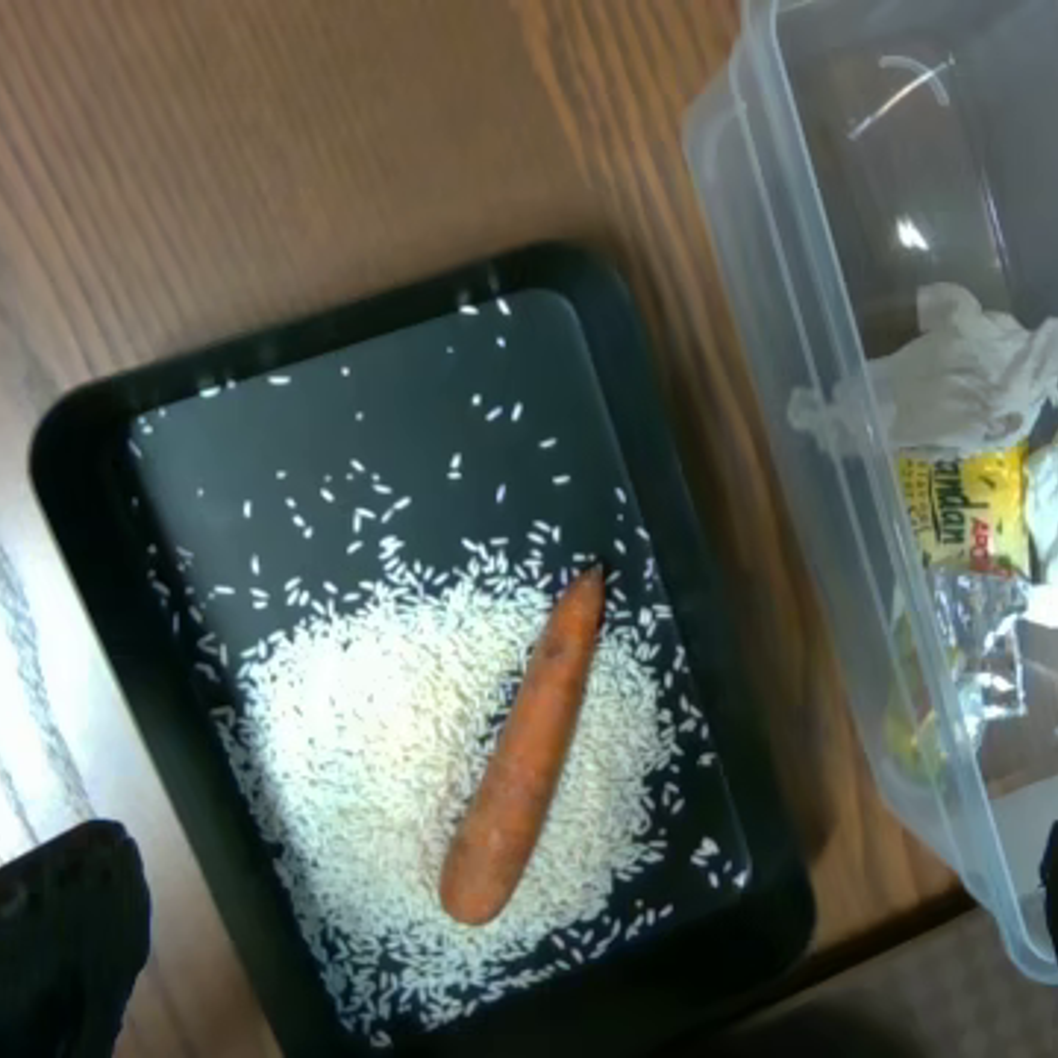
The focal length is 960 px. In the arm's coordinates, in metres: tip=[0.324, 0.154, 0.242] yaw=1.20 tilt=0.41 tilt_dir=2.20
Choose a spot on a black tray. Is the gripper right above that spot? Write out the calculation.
Black tray: at (180, 439)
Going straight down, the gripper lands at: (424, 546)
Gap right in the image ≈ -0.080 m
Gap up in the image ≈ 0.038 m
Image right, in the arm's axes = (cos(yaw), sin(yaw)) = (cos(1.20), sin(1.20)) = (0.362, 0.932)
Image up, in the arm's axes = (-sin(yaw), cos(yaw)) = (-0.932, 0.362)
Move = gap right * image right + gap up * image up = -0.080 * (0.362, 0.932) + 0.038 * (-0.932, 0.362) = (-0.064, -0.061) m
Target = tip + move = (0.324, 0.154) + (-0.064, -0.061) = (0.260, 0.093) m
Distance to move = sqrt((-0.064)^2 + (-0.061)^2) = 0.088 m
Lined up (within 0.02 m)? 0.088 >= 0.02, so no
